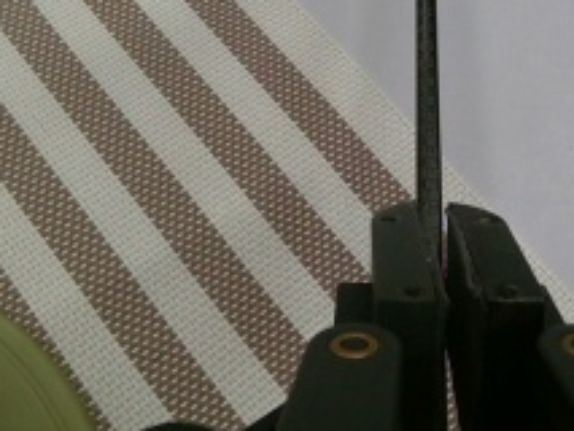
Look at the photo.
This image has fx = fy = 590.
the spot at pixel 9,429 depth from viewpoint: 13.3 centimetres.
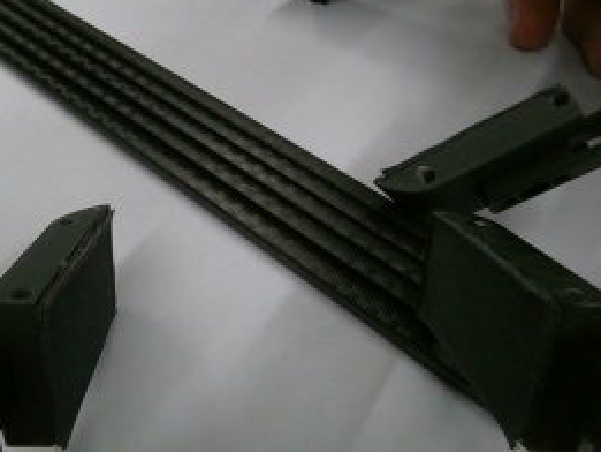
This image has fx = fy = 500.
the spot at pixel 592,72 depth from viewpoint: 17.3 centimetres.
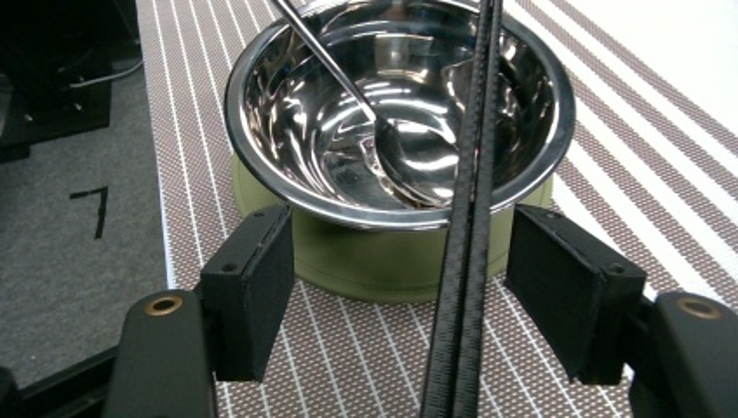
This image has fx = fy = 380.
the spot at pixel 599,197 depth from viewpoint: 18.1 centimetres.
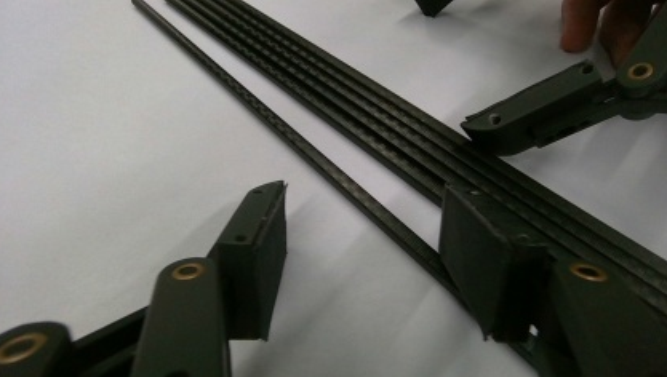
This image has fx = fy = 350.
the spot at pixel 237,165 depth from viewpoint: 12.2 centimetres.
